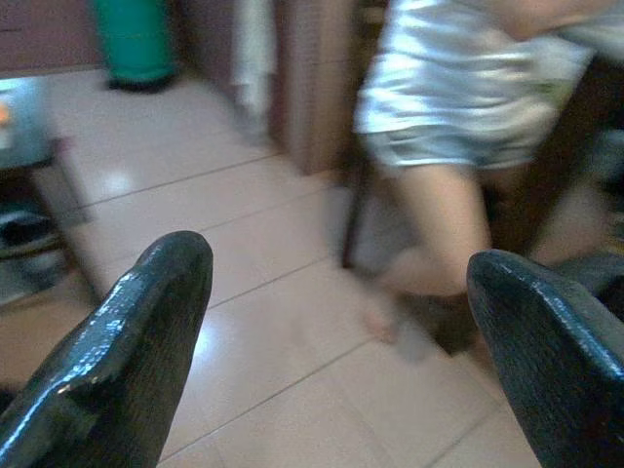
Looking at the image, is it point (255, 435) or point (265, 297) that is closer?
point (255, 435)

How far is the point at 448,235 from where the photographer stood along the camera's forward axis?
69.7cm

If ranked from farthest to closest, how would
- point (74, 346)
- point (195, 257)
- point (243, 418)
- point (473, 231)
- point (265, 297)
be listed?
point (265, 297) > point (243, 418) > point (473, 231) > point (195, 257) > point (74, 346)

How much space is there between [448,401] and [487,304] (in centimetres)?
89.1

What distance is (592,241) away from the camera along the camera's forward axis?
78.8 cm

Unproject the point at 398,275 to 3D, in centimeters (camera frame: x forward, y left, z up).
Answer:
(85.4, -18.0, -9.4)

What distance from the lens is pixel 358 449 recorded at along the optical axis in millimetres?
785

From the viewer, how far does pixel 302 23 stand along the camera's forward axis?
111.8cm

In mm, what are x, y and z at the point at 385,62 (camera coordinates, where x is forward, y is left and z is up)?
(799, -143, 341)

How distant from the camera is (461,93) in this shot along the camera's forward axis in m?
0.71

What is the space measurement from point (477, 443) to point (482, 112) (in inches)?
26.02

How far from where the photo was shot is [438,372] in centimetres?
90.9

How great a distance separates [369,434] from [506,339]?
826 mm

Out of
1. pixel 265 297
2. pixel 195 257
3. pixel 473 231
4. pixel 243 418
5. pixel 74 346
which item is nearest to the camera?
pixel 74 346

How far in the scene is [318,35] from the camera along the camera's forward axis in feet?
3.63

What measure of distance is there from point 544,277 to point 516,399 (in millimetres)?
26

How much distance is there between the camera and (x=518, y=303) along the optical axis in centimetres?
7.8

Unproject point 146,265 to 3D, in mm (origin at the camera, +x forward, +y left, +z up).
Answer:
(77, 33, -7)

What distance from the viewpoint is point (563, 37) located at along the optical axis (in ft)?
1.65

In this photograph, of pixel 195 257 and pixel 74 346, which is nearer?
pixel 74 346

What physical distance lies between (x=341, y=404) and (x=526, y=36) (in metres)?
0.74

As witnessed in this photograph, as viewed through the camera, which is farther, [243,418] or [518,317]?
[243,418]

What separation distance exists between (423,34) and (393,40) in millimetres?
77
